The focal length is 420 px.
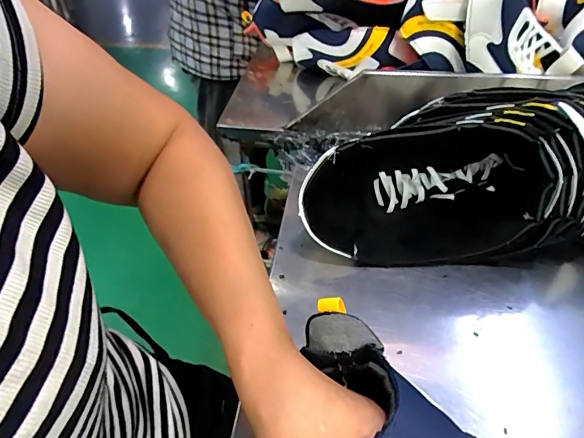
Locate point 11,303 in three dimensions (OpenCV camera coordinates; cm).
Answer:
(-11.6, 3.5, 17.4)

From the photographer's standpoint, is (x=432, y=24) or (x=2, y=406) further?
(x=432, y=24)

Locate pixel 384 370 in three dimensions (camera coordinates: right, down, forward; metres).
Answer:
(0.052, 0.085, 0.236)

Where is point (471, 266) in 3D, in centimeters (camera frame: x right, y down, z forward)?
(18.3, 4.8, 43.0)

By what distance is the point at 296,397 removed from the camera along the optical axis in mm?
214

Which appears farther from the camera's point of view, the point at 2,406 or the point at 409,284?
the point at 409,284

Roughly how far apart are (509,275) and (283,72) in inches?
22.95

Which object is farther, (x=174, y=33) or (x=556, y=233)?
(x=174, y=33)

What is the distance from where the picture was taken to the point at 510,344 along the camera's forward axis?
55.4cm

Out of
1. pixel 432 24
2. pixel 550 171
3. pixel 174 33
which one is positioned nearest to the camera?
pixel 550 171

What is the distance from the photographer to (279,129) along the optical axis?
0.613m

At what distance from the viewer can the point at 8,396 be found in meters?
0.163

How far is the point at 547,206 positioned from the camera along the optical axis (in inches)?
15.27

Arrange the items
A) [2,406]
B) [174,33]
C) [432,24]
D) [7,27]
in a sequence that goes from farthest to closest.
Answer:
1. [174,33]
2. [432,24]
3. [7,27]
4. [2,406]

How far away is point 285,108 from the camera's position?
79.1 cm

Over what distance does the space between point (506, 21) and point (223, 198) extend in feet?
1.373

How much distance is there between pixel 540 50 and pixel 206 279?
51.2 centimetres

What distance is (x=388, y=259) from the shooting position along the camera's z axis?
429 millimetres

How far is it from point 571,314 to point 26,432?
0.545m

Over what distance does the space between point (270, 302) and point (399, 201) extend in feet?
0.809

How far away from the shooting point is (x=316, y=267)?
43.5 cm

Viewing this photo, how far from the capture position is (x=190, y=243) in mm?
276

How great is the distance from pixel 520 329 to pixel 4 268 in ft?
1.862
